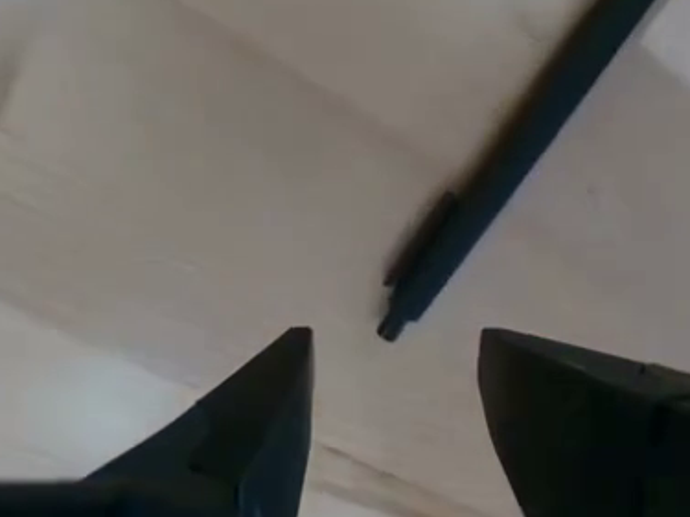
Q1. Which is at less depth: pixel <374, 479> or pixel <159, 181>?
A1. pixel <159, 181>

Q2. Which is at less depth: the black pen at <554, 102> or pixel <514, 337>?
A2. pixel <514, 337>

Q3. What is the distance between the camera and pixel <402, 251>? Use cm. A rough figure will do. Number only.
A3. 16

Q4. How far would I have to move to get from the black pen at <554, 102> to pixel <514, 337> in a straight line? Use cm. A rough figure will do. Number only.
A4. 7

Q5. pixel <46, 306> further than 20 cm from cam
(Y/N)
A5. N.

